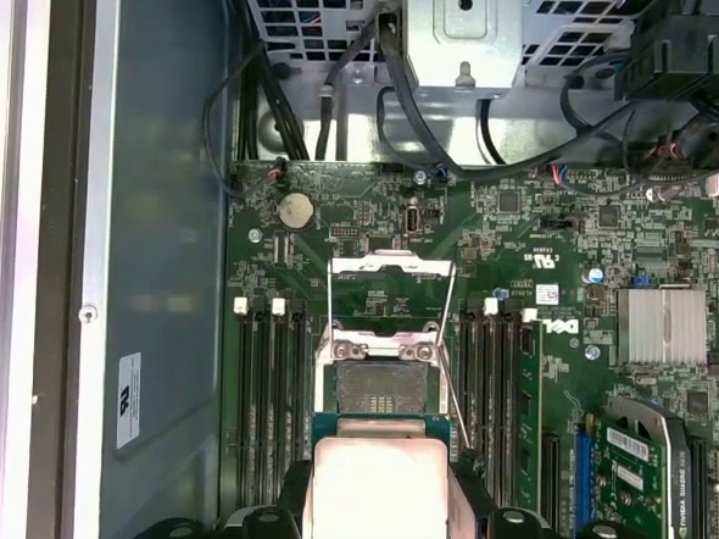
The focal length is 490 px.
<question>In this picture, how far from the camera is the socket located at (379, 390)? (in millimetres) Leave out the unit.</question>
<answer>272</answer>
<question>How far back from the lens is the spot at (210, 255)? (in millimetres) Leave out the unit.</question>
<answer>255</answer>
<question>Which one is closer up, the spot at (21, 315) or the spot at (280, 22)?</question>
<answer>spot at (280, 22)</answer>
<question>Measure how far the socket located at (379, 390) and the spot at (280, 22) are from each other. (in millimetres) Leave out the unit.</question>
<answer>205</answer>
